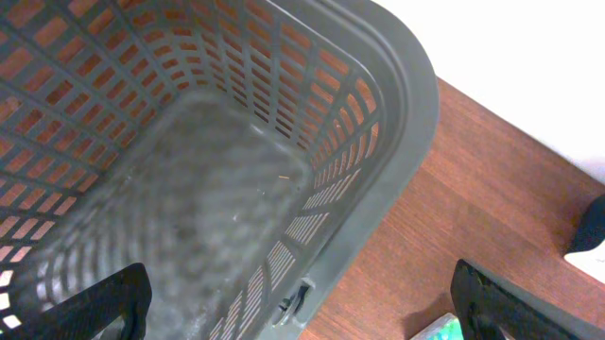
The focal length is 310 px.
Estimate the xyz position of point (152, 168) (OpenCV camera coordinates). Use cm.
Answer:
(-20.5, -0.3, 41.5)

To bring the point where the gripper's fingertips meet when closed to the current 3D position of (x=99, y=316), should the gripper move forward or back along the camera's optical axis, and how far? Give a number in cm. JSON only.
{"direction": "back", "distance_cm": 2.1}

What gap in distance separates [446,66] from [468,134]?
0.368 feet

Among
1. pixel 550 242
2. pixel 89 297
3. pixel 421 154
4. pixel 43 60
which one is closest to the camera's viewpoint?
pixel 89 297

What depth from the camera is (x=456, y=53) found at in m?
0.448

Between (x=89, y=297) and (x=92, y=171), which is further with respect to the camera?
(x=92, y=171)

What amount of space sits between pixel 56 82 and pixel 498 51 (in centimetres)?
50.2

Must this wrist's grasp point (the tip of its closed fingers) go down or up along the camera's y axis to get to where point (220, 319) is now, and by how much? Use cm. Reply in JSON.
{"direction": "down", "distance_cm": 14.9}

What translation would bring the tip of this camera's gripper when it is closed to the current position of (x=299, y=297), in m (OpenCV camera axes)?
(-0.001, 0.027, 0.050)

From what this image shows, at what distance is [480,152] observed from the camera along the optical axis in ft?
1.555

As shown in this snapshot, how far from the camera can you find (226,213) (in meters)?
0.408

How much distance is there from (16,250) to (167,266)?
165 mm

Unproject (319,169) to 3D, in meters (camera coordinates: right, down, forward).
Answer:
(0.020, -0.002, 0.407)

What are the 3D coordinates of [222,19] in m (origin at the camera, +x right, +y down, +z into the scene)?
(-0.070, -0.130, 0.262)

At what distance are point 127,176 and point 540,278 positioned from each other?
59.6 centimetres

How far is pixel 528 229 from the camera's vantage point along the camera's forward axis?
451 mm

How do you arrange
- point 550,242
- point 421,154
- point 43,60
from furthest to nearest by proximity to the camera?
1. point 550,242
2. point 43,60
3. point 421,154

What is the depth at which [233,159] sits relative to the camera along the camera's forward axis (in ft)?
1.394

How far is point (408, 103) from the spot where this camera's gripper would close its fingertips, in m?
0.119

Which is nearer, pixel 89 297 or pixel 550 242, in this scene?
pixel 89 297

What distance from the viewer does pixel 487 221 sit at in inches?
17.74

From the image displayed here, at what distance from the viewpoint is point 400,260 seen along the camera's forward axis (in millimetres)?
432

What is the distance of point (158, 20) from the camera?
0.309 m

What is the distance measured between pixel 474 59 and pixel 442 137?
4.68 inches

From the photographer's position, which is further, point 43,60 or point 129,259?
point 129,259

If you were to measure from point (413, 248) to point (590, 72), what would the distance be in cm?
30.2

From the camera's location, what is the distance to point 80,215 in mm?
389
